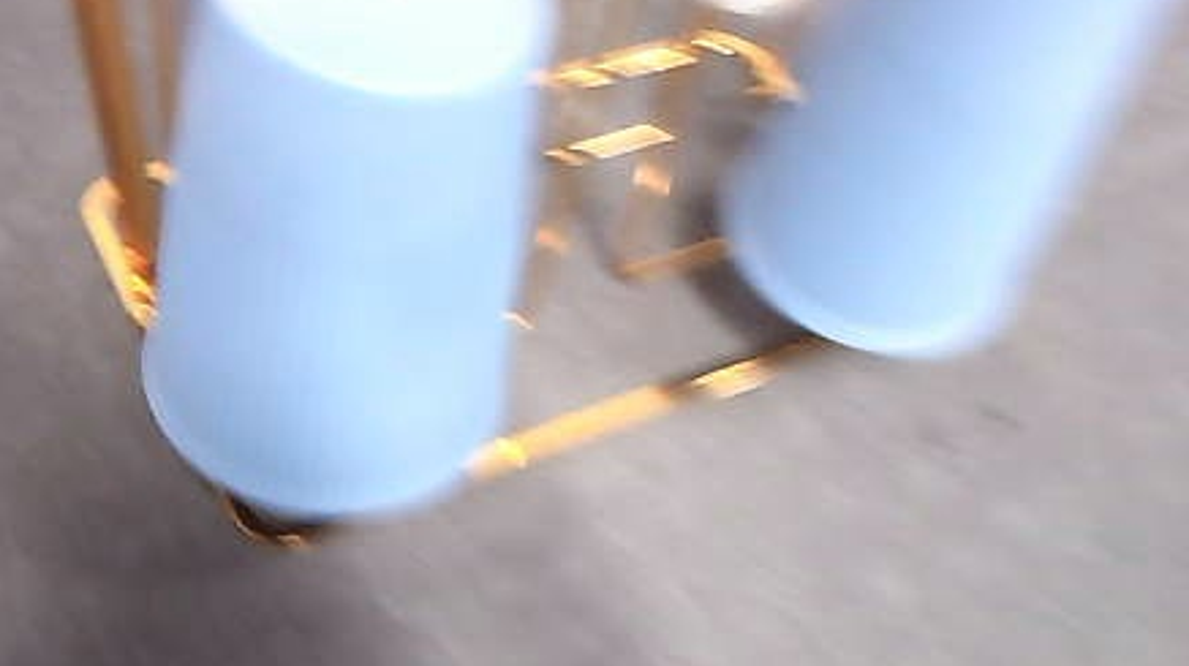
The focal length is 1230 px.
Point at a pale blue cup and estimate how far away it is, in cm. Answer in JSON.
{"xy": [355, 150], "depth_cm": 20.8}
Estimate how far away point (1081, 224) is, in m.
0.44
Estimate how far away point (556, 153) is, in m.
0.41
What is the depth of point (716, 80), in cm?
44.0
